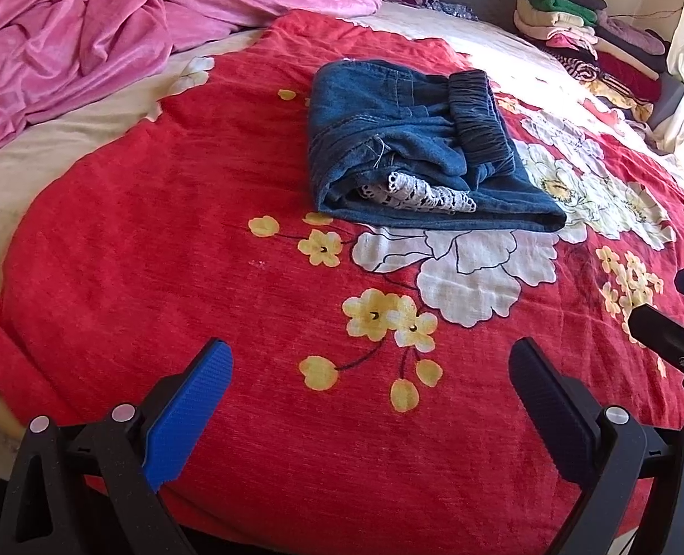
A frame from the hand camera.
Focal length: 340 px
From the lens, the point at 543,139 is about 33.8 centimetres away.
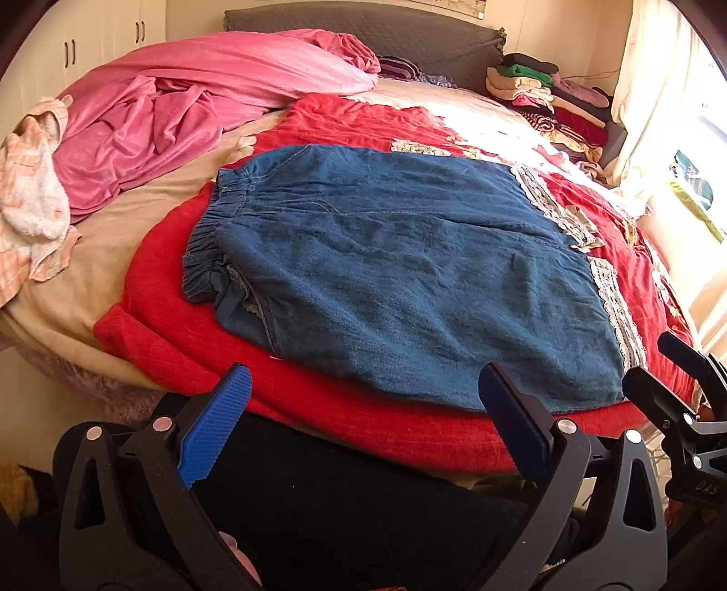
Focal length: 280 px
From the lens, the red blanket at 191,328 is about 17.2 centimetres away.
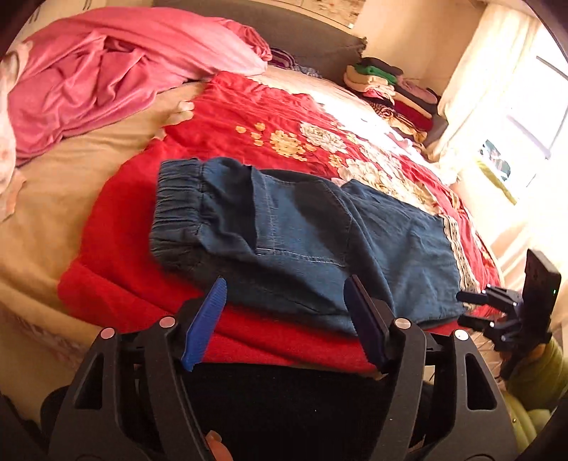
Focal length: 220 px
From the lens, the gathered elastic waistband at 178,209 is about 14.8 centimetres away.
